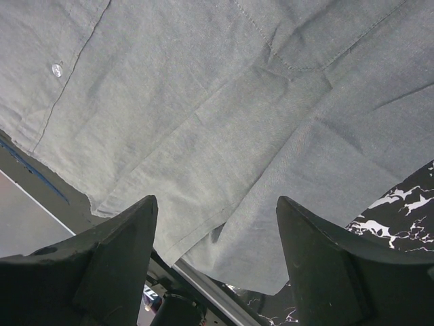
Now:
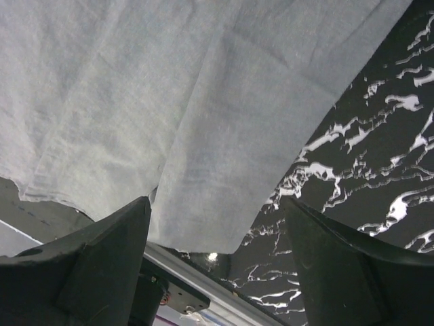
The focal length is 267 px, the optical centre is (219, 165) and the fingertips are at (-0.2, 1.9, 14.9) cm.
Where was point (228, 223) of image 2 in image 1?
[275, 268]
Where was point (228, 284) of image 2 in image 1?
[264, 320]
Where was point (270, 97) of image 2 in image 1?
[340, 172]
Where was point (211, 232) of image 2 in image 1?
[258, 273]
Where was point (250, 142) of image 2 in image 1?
[313, 204]
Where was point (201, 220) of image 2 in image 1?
[252, 262]
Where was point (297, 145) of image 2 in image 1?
[355, 211]
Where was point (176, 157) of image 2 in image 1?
[248, 210]
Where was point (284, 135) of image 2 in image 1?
[344, 202]
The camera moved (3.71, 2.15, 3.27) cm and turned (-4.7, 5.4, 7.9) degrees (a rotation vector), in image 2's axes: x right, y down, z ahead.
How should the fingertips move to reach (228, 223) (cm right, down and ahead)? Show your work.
In image 1: (275, 268)
Lens distortion: small
Without the rotation = (275, 268) rotated by (4.7, -5.4, -7.9) degrees = (260, 236)
Parallax in x = 260 - 228 = 32 px
Pixels from centre = 260 - 219 = 41 px
Depth = (focal length * move right - pixels from centre * move ahead) / parallax = (267 * 3.71 - 41 * 3.27) / 32 = (990.57 - 134.07) / 32 = 856.5 / 32 = 26.8 cm
Right of the camera = (x - centre x) * depth / focal length = (228 - 219) * 26.8 / 267 = 0.9 cm
Down from the camera = (y - centre y) * depth / focal length = (223 - 165) * 26.8 / 267 = 5.8 cm
Offset = (right, down, depth) - fingertips = (0.9, 5.8, 26.8) - (-0.2, 1.9, 14.9) = (1.1, 3.9, 11.9) cm
Between the fingers? no
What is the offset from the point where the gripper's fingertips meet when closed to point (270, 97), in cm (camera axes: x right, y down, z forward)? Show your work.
In image 1: (340, 172)
Lens distortion: small
Without the rotation = (340, 172) rotated by (4.7, -5.4, -7.9) degrees = (310, 136)
Parallax in x = 310 - 270 = 40 px
Pixels from centre = 310 - 219 = 91 px
Depth = (focal length * move right - pixels from centre * move ahead) / parallax = (267 * 3.71 - 91 * 3.27) / 40 = (990.57 - 297.57) / 40 = 693 / 40 = 17.3 cm
Right of the camera = (x - centre x) * depth / focal length = (270 - 219) * 17.3 / 267 = 3.3 cm
Down from the camera = (y - centre y) * depth / focal length = (97 - 165) * 17.3 / 267 = -4.4 cm
Offset = (right, down, depth) - fingertips = (3.3, -4.4, 17.3) - (-0.2, 1.9, 14.9) = (3.5, -6.3, 2.4) cm
Between the fingers? no
